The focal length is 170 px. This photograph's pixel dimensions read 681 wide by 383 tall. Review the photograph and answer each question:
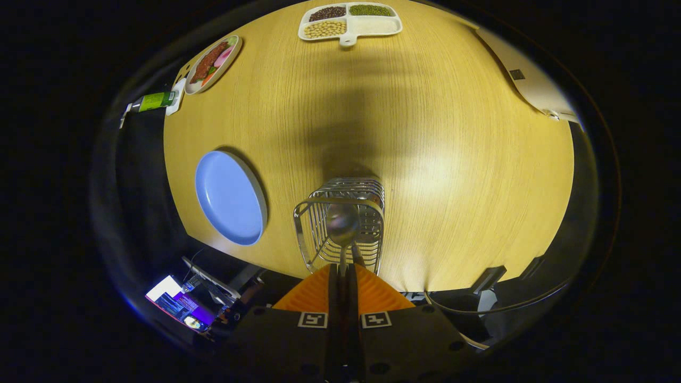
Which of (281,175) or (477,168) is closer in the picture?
(477,168)

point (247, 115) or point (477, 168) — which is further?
point (247, 115)

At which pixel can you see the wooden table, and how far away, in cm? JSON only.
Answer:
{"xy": [451, 159], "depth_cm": 17.7}

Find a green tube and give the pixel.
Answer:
(154, 101)

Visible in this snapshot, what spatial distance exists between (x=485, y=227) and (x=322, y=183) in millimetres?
258

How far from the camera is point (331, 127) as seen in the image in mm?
206

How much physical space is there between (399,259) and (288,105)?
317 mm

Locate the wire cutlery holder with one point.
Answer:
[320,228]

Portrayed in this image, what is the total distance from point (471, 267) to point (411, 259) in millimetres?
124

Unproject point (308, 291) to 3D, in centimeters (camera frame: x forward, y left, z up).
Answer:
(9.2, 2.2, -6.6)

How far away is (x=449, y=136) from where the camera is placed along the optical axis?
0.167m

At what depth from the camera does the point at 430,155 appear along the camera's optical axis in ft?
0.605

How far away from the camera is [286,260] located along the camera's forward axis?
0.331 meters

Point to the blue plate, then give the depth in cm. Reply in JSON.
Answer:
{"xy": [230, 198], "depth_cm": 29.8}

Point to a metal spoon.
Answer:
(342, 223)

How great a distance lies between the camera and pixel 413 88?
0.155 metres

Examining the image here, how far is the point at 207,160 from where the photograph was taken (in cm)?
25.8

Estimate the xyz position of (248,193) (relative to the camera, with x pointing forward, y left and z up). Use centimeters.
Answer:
(27.7, 17.1, 1.0)

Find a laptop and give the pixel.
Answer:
[180, 302]

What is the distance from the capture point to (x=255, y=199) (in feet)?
0.907

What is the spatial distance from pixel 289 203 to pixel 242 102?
0.225 m

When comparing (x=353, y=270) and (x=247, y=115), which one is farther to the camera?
(x=247, y=115)

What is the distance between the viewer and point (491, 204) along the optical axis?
179 millimetres
